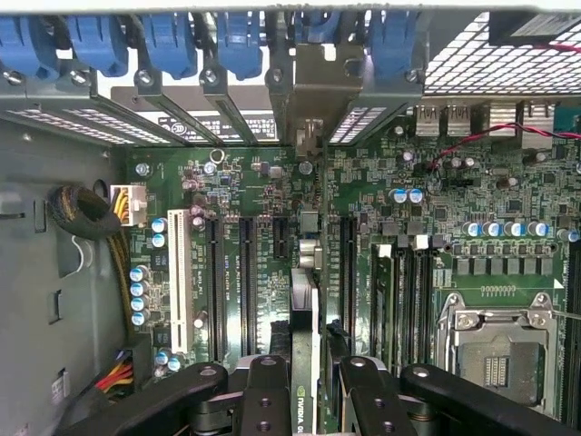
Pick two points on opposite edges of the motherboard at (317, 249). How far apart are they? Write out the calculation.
Actual size ≈ 27.4 cm
Endpoints: (130, 230), (568, 275)
Size in pixels = √((568 - 130)² + (275 - 230)²) = 440 px
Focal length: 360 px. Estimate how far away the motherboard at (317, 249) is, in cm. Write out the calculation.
Distance from the camera = focal length × actual size / size in pixels = 360 × 27.4 / 440 = 22.4 cm
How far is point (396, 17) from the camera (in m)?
0.09
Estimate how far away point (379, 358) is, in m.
0.22
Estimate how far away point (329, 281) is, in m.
0.22
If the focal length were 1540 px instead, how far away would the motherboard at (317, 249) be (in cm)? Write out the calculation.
Distance from the camera = focal length × actual size / size in pixels = 1540 × 27.4 / 440 = 95.9 cm
